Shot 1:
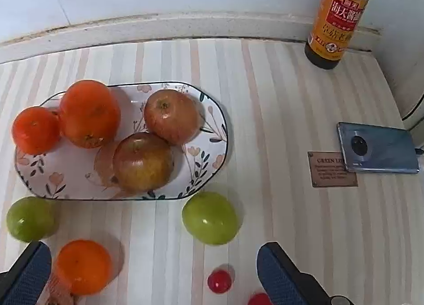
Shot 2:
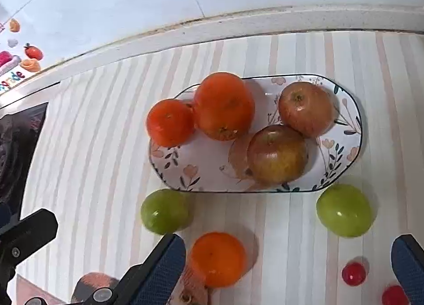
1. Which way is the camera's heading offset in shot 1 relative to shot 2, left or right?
right
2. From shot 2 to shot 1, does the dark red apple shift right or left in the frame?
left
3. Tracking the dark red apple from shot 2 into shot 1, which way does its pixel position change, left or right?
left
